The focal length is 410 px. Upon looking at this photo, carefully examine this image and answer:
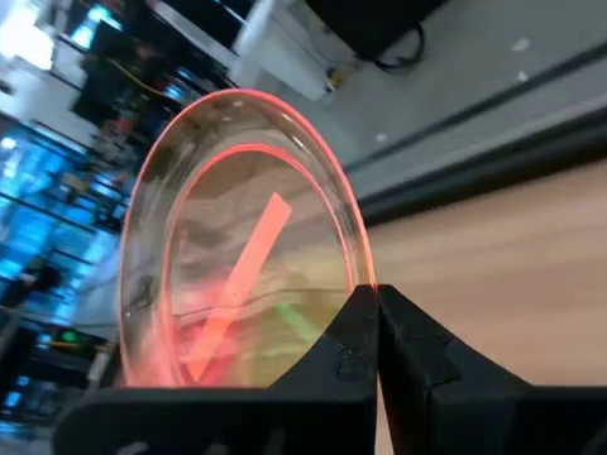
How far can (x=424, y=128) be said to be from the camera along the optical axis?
1801 millimetres

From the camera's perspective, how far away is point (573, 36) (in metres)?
1.35

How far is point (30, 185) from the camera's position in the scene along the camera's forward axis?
16.489ft

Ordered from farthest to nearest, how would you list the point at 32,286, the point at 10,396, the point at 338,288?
the point at 32,286, the point at 10,396, the point at 338,288

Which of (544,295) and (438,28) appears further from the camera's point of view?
(438,28)

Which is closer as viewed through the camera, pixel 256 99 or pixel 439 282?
pixel 256 99

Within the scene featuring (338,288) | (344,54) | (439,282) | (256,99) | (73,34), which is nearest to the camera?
(338,288)

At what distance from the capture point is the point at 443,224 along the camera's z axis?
0.851ft

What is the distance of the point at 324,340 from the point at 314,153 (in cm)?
8.9

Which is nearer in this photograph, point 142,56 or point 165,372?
point 165,372

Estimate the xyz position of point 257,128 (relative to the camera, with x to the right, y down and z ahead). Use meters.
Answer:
(-0.019, -0.040, 0.170)

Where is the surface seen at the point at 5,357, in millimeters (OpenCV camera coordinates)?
(-643, 281, 934)

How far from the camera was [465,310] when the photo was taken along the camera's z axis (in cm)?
21.7

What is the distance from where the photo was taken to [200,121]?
0.598 ft

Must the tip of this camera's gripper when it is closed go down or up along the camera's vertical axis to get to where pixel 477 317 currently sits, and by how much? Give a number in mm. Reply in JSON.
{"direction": "down", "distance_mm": 29}

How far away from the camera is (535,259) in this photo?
0.648 feet

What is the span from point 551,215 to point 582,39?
1.51 m

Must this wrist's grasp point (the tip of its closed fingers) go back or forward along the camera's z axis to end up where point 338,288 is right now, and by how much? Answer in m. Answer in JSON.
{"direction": "forward", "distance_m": 0.030}

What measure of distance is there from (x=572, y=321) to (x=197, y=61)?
209.53 inches

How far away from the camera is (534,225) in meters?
0.21

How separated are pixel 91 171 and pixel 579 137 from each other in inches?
223.05

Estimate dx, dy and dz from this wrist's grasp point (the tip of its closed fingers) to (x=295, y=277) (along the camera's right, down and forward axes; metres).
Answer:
(-0.023, -0.001, 0.044)

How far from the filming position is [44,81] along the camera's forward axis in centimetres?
475.3

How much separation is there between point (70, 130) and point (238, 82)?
6.596 ft

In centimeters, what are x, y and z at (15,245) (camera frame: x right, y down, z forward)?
(-341.7, 22.1, 514.4)

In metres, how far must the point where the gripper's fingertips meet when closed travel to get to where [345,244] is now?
0.03

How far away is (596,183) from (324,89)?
3.04m
